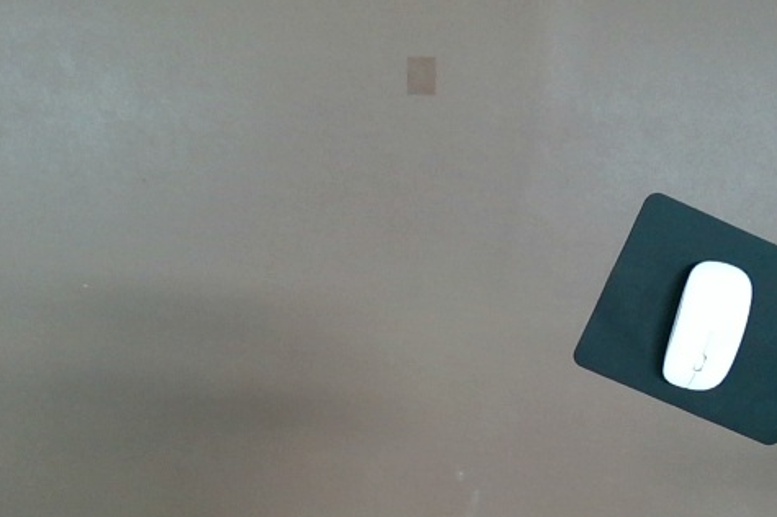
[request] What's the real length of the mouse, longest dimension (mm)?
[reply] 111 millimetres
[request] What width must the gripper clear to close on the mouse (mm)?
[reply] 61 millimetres
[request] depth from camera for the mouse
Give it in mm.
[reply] 530 millimetres
